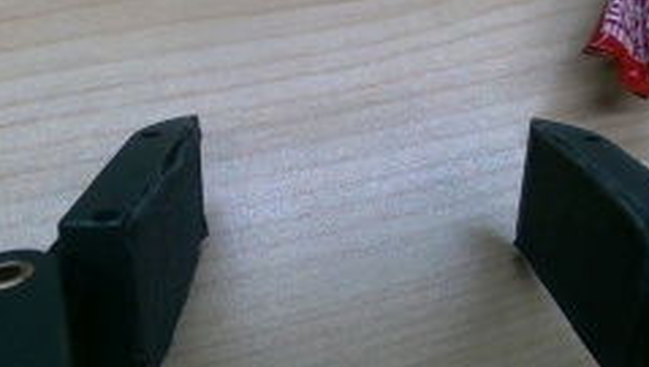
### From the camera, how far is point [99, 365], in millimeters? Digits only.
71

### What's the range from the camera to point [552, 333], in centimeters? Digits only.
10.6

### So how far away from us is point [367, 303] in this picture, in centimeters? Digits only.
10.6

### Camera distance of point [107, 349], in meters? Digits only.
0.070

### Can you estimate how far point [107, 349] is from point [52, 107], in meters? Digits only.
0.067

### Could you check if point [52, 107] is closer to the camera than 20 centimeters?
yes

